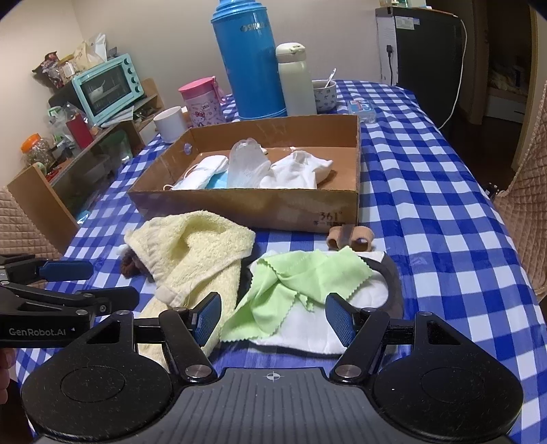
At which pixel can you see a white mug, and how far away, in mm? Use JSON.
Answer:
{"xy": [170, 123], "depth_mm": 578}

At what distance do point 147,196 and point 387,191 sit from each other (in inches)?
13.57

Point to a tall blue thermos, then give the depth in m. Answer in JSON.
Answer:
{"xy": [249, 61], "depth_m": 0.447}

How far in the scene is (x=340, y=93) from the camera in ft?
2.103

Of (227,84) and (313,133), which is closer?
(313,133)

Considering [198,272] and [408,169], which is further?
[408,169]

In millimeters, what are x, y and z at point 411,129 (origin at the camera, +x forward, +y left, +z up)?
(442, -287, 223)

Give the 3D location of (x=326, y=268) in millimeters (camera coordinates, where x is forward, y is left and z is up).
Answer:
(240, -51, -31)

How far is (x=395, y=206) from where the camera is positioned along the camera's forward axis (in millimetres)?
308

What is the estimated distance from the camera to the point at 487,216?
10.16 inches

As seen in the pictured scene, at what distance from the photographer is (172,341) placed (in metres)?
0.069

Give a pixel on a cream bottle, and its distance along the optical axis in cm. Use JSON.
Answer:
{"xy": [295, 79], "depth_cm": 45.1}

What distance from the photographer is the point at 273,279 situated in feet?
0.741

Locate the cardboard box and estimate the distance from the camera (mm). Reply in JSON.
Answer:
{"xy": [280, 208], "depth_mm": 288}

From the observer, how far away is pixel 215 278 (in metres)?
0.242

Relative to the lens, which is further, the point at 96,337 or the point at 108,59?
the point at 108,59

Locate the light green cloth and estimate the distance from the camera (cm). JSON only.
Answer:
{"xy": [293, 283], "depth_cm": 22.6}

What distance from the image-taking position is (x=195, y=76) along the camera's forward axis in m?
1.127

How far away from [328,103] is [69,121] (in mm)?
1004

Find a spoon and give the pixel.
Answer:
[331,76]

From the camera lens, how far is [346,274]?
231 mm

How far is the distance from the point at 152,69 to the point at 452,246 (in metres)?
1.545

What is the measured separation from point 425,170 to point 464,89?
2601 mm
